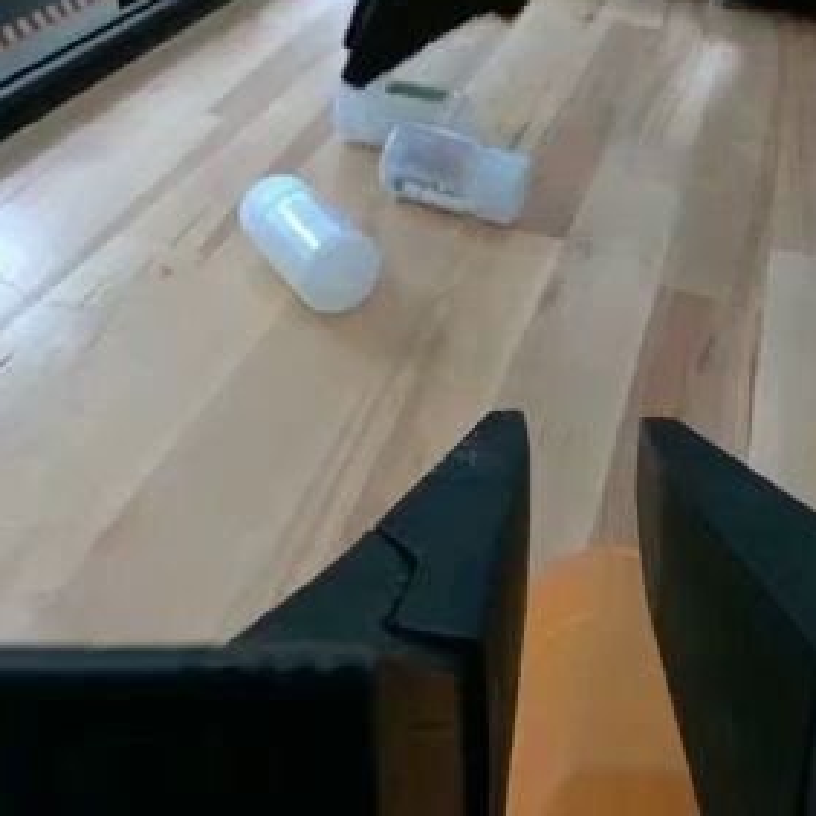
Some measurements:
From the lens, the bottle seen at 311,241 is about 35.9cm away.
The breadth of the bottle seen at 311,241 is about 3.3cm.
